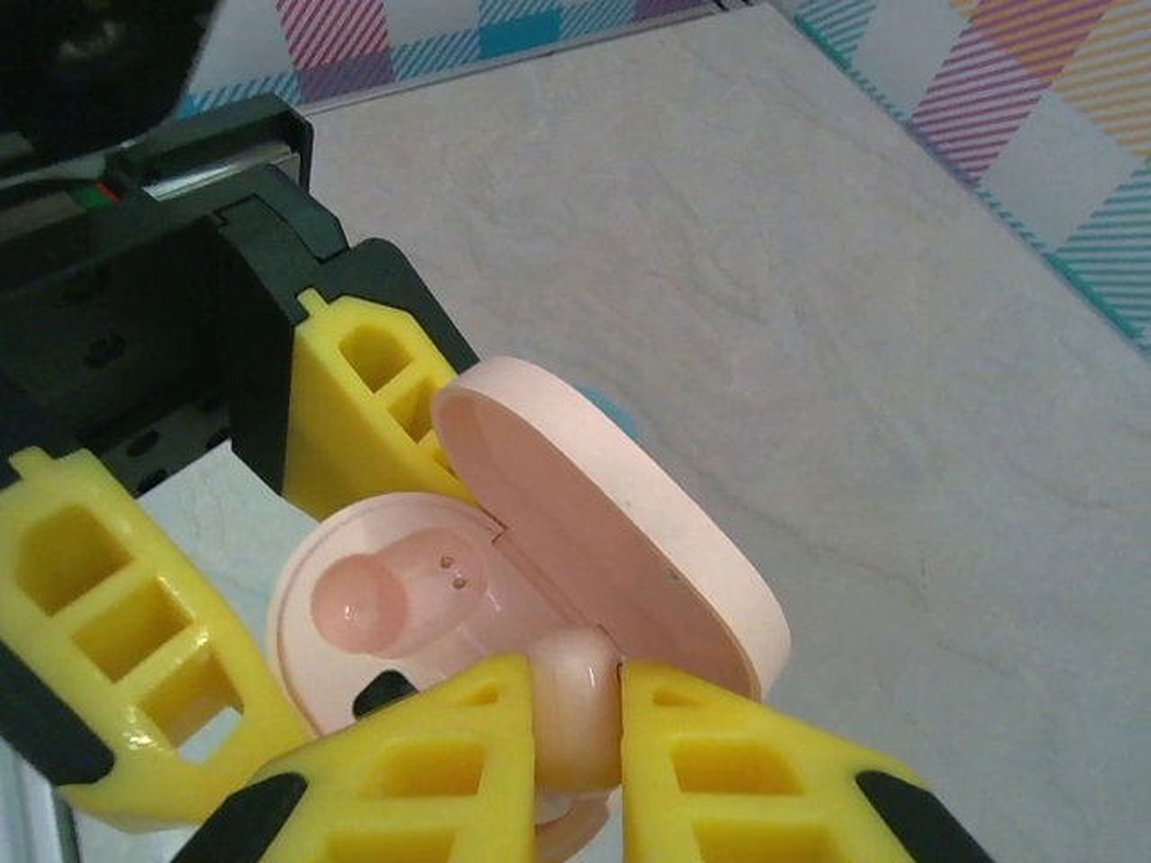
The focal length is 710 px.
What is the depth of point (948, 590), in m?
0.407
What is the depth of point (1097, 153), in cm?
50.8
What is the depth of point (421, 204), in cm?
52.4
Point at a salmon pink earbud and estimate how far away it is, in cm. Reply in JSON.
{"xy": [572, 664], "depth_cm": 8.5}
